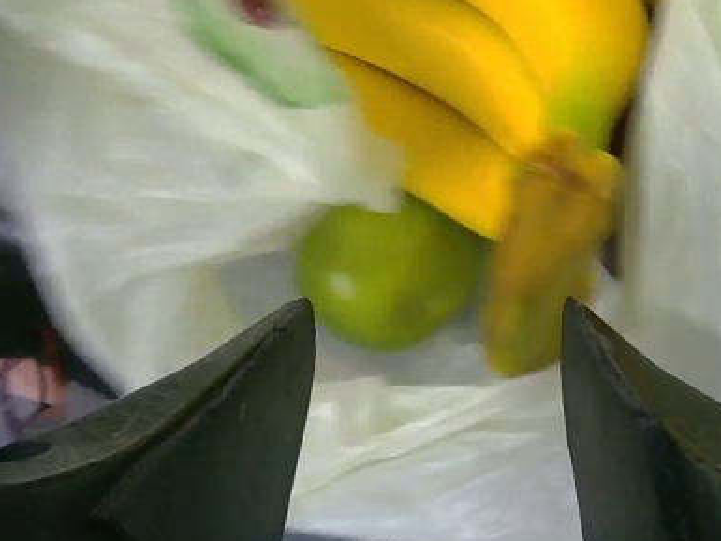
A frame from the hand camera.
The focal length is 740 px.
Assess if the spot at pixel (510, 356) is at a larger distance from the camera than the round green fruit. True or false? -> false
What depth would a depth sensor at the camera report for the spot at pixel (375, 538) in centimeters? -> 21.9 cm
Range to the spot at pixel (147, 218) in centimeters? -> 22.7 cm
